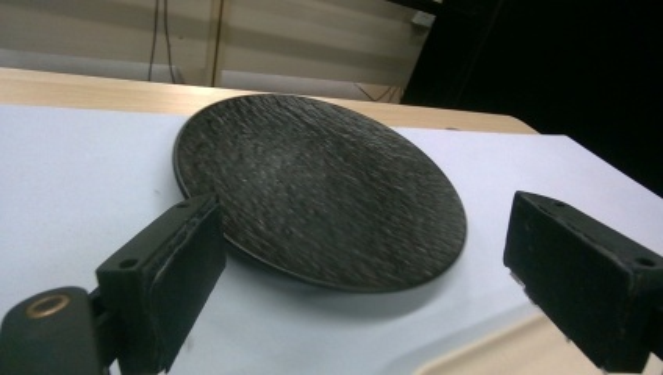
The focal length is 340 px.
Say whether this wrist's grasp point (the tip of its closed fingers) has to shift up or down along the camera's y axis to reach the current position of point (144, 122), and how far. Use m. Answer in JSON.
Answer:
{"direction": "up", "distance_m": 0.056}

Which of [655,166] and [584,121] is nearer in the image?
[655,166]

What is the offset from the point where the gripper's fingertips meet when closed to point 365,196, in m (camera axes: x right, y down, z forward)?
(0.015, -0.001, 0.141)

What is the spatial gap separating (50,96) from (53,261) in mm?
200

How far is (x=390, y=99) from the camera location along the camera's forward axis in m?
2.027

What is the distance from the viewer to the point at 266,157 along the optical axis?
250 millimetres

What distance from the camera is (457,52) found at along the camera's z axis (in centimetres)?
138.8

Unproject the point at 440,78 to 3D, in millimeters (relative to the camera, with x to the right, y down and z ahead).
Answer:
(471, -474, 1471)

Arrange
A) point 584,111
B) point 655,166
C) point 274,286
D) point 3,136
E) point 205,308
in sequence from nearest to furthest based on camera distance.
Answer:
point 205,308, point 274,286, point 3,136, point 655,166, point 584,111

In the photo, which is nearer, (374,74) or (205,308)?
(205,308)

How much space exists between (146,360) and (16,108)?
0.816 ft

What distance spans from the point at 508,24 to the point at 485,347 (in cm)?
149.2

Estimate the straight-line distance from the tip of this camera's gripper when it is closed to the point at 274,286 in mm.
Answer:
89

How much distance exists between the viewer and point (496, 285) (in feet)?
0.776

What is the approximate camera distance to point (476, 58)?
4.600ft

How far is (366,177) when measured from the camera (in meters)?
0.274

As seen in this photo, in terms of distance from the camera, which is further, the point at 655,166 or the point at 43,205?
the point at 655,166

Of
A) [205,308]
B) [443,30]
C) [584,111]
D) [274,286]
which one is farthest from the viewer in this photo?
[443,30]

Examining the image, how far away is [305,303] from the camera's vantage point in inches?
7.01

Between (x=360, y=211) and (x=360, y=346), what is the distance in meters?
0.092

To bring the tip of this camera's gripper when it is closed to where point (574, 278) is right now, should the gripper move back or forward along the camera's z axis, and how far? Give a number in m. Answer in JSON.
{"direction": "back", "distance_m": 0.041}

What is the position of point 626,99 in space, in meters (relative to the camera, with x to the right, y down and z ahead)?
(0.946, -0.285, 1.081)

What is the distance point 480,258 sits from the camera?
254mm

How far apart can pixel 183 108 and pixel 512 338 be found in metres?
0.323

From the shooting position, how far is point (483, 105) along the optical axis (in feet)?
4.977

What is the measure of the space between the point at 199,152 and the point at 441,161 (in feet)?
0.812

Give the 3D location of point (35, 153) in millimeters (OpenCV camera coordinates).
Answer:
(-174, -20, 197)
